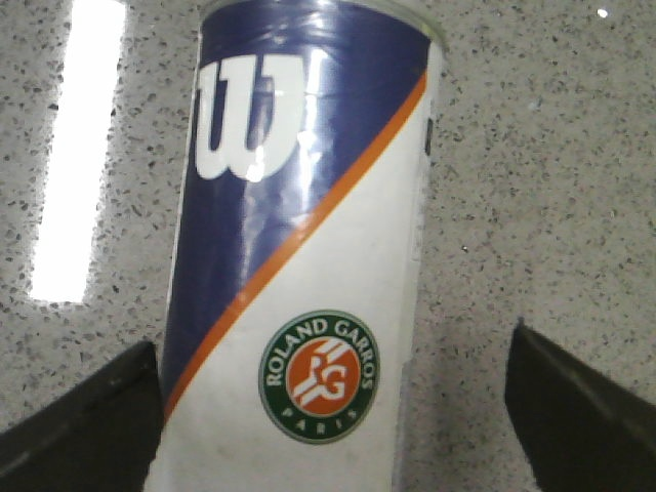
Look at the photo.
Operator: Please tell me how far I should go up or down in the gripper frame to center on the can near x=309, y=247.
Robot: 0.028 metres up
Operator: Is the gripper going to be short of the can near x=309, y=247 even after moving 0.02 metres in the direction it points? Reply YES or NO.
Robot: NO
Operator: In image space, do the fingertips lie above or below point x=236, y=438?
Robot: above
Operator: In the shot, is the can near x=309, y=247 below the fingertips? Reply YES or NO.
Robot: NO
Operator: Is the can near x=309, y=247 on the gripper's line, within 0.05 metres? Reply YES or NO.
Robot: YES
